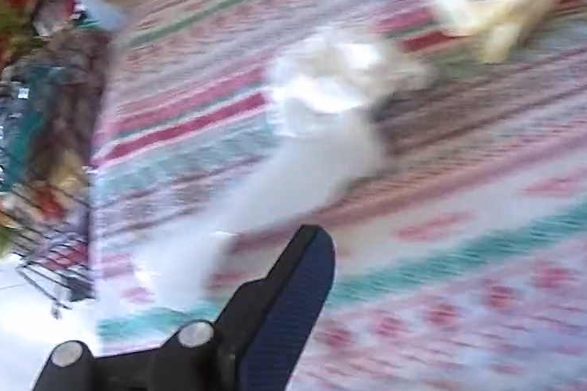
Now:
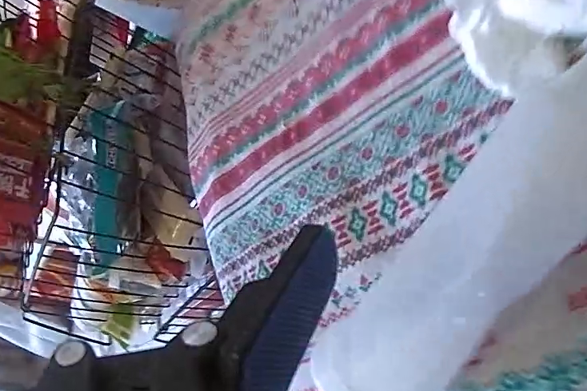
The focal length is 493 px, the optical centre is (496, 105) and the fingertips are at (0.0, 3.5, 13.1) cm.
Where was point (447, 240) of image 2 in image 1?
[221, 207]
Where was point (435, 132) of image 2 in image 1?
[254, 152]
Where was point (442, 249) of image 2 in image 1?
[216, 211]
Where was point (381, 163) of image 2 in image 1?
[219, 163]
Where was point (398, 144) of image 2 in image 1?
[232, 154]
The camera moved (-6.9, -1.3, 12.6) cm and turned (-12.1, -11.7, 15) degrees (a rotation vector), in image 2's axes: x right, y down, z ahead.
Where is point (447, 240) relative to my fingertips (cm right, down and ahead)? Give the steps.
In image 1: (221, 207)
Lens distortion: too large to triangulate
Depth: about 14.1 cm
Right of the camera = (x - centre x) * depth / focal length = (447 - 496) * 14.1 / 493 = -1.4 cm
Down from the camera = (y - centre y) * depth / focal length = (240 - 105) * 14.1 / 493 = 3.9 cm
From the fingertips = (right, down, depth) - fingertips = (-1.4, 3.9, 14.1) - (0.0, 3.5, 13.1) = (-1.4, 0.4, 1.0) cm
Between the fingers? maybe
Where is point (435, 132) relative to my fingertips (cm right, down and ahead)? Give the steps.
In image 1: (254, 152)
Lens distortion: too large to triangulate
Depth: about 20.7 cm
Right of the camera = (x - centre x) * depth / focal length = (435 - 496) * 20.7 / 493 = -2.6 cm
Down from the camera = (y - centre y) * depth / focal length = (132 - 105) * 20.7 / 493 = 1.1 cm
From the fingertips = (right, down, depth) - fingertips = (-2.6, 1.1, 20.7) - (0.0, 3.5, 13.1) = (-2.6, -2.4, 7.6) cm
Between the fingers? no
